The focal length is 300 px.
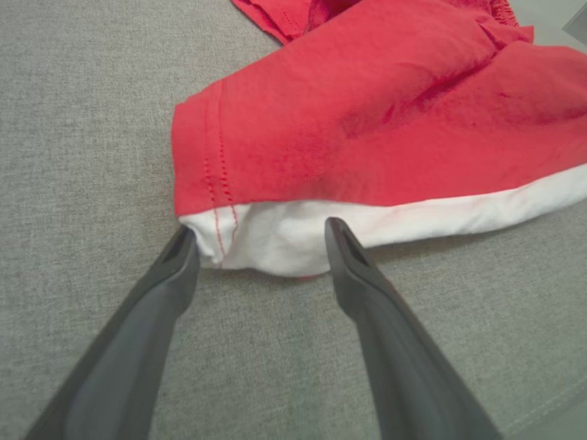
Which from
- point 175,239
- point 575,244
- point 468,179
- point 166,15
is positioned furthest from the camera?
point 575,244

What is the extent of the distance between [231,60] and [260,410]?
184mm

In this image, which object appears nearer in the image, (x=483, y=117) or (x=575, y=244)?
(x=483, y=117)

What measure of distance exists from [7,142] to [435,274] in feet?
0.679

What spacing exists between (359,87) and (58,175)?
13.1cm

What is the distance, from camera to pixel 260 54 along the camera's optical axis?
188 millimetres

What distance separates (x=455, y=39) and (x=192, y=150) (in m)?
0.144

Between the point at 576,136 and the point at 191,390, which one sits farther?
the point at 576,136

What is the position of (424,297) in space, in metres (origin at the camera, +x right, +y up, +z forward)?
(0.061, -0.036, 0.150)

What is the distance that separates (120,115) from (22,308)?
0.094 meters

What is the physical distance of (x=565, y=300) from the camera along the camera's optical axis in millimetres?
185

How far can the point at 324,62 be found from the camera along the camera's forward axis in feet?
0.424

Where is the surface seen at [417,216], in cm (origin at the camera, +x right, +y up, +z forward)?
(5.6, 0.2, 14.4)

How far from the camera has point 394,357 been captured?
6.6 centimetres

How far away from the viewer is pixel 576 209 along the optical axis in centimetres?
21.8

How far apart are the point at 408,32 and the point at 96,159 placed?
0.507ft

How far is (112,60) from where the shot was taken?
15.0cm

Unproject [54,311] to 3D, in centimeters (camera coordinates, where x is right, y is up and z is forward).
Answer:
(-8.4, -3.2, 9.5)

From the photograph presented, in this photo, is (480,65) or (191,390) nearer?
(191,390)

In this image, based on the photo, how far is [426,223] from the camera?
0.477 feet

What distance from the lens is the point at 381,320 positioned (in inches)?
2.87

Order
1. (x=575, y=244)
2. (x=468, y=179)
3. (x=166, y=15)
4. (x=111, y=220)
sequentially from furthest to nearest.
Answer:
(x=575, y=244)
(x=166, y=15)
(x=468, y=179)
(x=111, y=220)

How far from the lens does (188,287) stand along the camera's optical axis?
0.083 m
